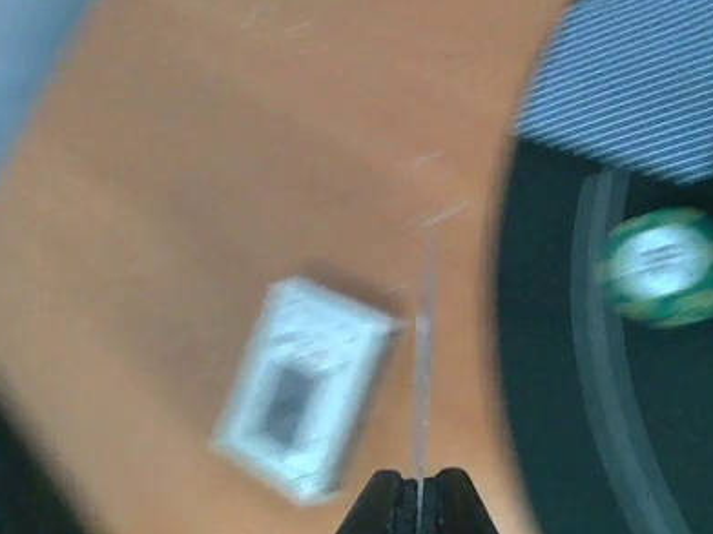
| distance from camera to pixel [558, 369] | 287 millimetres. |
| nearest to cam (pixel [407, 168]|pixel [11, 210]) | Pixel [407, 168]. |
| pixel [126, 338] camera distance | 440 millimetres. |
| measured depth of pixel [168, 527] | 391 millimetres. |
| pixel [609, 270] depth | 267 millimetres. |
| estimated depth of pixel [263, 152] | 410 millimetres. |
